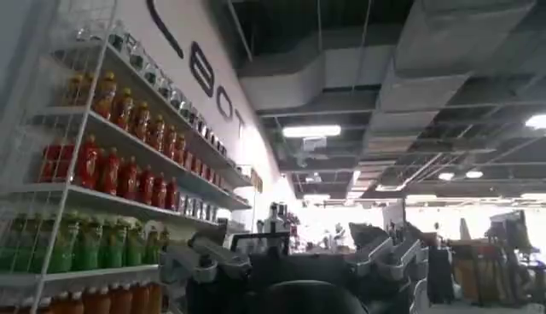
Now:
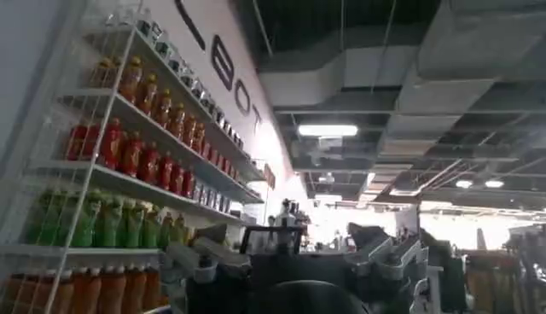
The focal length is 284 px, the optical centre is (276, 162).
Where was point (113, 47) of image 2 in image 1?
[85, 62]
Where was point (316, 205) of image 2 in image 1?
[304, 205]
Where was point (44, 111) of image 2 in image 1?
[14, 132]
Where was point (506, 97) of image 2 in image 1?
[480, 92]
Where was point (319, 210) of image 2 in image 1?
[308, 210]
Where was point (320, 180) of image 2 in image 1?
[307, 180]
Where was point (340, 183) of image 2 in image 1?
[327, 183]
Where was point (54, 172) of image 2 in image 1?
[26, 196]
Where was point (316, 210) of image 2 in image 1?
[304, 210]
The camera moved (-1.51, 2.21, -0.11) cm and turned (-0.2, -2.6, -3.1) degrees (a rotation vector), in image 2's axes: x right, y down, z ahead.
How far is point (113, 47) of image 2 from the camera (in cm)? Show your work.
In image 1: (85, 62)
Lens distortion: small
With the camera's turn undone = (85, 62) rotated by (0.2, 2.6, 3.1) degrees = (108, 54)
Parallax in y = 54 - 47 = 7 px, too small to triangulate
Depth ~ 77.8 cm
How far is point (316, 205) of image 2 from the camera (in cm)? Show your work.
In image 1: (304, 205)
Lens distortion: small
With the camera's turn undone = (304, 205) rotated by (0.2, 2.6, 3.1) degrees = (315, 206)
Parallax in x = 315 - 316 = -1 px, too small to triangulate
Depth ~ 349.1 cm
